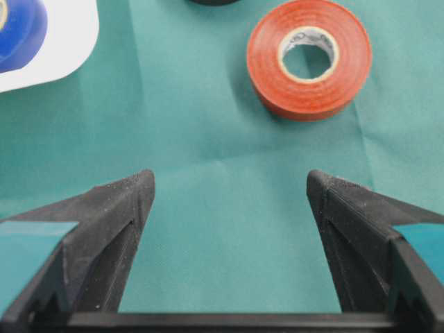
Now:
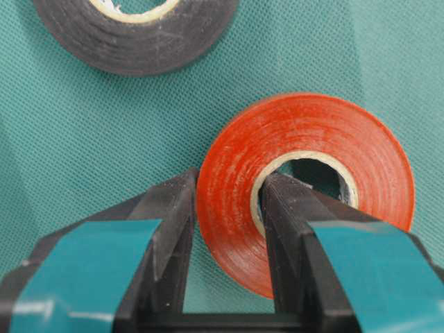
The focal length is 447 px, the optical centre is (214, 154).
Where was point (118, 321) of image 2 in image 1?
on the gripper
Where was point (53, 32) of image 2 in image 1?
out of view
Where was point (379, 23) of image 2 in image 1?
out of view
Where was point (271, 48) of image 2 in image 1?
out of view
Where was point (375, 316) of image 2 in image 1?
on the gripper
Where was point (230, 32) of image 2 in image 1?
out of view
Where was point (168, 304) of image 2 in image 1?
on the gripper
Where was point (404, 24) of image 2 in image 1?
out of view
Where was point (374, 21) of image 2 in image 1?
out of view
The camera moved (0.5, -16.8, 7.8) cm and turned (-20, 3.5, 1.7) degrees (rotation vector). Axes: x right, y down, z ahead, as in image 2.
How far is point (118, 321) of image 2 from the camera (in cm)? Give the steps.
In image 1: it moves with the camera, so can't triangulate
Depth by eye ~ 6.9 cm
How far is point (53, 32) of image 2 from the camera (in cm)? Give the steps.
In image 1: out of view, so can't triangulate
Depth by eye ~ 15.3 cm
